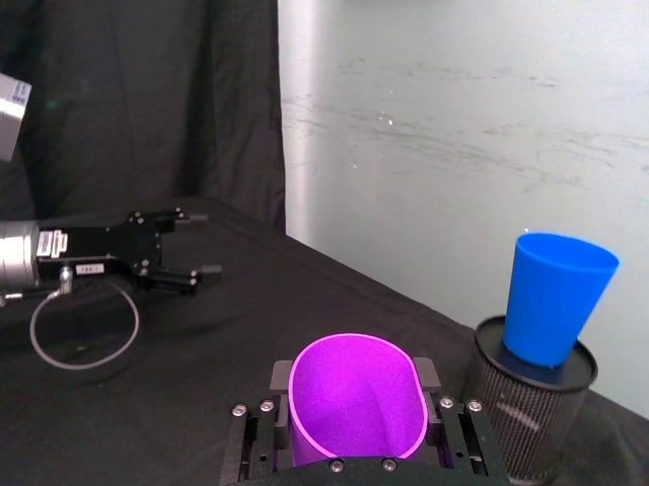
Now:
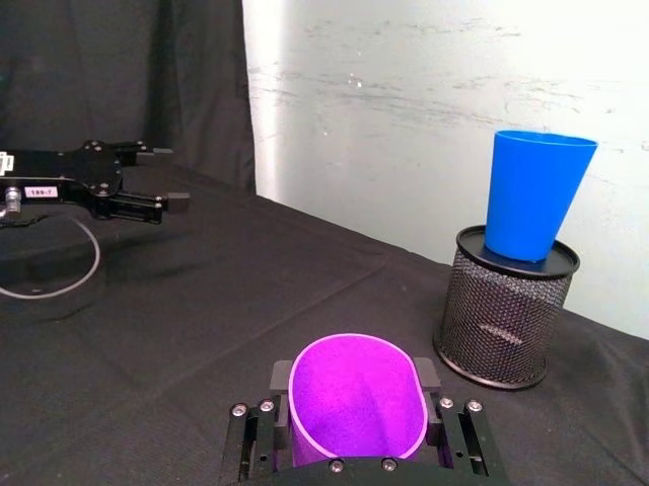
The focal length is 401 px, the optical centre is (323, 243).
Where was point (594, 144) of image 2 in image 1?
[613, 266]
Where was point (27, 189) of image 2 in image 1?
[78, 267]
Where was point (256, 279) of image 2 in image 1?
[281, 340]
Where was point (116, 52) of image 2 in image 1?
[158, 93]
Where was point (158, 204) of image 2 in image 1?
[193, 279]
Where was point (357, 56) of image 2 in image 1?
[388, 94]
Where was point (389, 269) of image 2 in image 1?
[411, 332]
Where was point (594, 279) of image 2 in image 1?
[626, 335]
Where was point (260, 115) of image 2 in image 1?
[292, 144]
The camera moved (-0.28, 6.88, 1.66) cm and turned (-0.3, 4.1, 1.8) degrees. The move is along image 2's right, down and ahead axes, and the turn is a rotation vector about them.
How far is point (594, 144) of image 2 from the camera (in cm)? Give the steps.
In image 1: (613, 266)
Lens distortion: small
Corrected for the turn = (613, 266) rotated by (0.3, -4.1, -1.8) degrees = (572, 255)
Parallax in y = 255 - 144 = 111 px
Pixels from centre = 255 - 243 = 12 px
Depth = (focal length · move down - pixels from centre · move ahead) / parallax = (401 · 6.88 - 12 · 1.66) / 111 = (2758.88 - 19.92) / 111 = 2738.96 / 111 = 24.7 cm
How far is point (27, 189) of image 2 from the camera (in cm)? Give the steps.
In image 1: (78, 267)
Lens distortion: small
Corrected for the turn = (78, 267) rotated by (0.3, -4.1, -1.8) degrees = (38, 275)
Parallax in y = 275 - 189 = 86 px
Pixels from centre = 275 - 243 = 32 px
Depth = (focal length · move down - pixels from centre · move ahead) / parallax = (401 · 6.88 - 32 · 1.66) / 86 = (2758.88 - 53.12) / 86 = 2705.76 / 86 = 31.5 cm
